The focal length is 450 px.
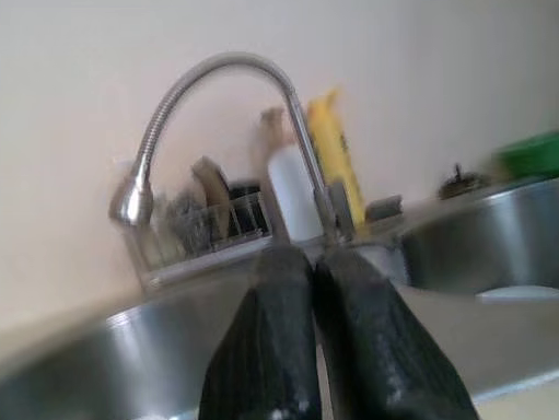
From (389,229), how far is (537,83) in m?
0.426

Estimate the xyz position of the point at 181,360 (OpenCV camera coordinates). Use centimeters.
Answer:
(-13.0, 19.8, 58.0)

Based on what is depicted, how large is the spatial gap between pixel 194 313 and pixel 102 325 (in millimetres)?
115

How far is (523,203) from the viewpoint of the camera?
0.576 meters

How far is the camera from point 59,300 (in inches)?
27.79

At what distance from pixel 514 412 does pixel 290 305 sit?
0.141 meters

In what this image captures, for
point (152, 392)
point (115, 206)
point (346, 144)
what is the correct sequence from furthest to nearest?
point (346, 144), point (152, 392), point (115, 206)

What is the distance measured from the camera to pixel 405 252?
52.1 centimetres

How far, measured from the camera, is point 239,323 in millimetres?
70

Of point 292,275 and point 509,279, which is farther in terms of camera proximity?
point 509,279

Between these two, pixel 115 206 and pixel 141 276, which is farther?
pixel 141 276

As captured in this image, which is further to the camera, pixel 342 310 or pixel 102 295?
pixel 102 295

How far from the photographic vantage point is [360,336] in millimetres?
66

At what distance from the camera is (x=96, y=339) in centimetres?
54.8

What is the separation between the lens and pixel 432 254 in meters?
0.560

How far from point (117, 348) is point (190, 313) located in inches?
3.92

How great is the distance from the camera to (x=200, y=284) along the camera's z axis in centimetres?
60.2

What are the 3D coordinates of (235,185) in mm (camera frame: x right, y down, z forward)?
(-65, -36, 659)

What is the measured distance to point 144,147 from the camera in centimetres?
45.2

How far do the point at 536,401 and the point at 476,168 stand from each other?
1.940 ft

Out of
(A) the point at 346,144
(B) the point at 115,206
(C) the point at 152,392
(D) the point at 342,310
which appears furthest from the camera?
(A) the point at 346,144

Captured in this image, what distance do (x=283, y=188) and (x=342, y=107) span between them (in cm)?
16.2

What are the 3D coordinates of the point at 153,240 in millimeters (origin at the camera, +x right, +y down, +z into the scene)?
(-183, 44, 645)
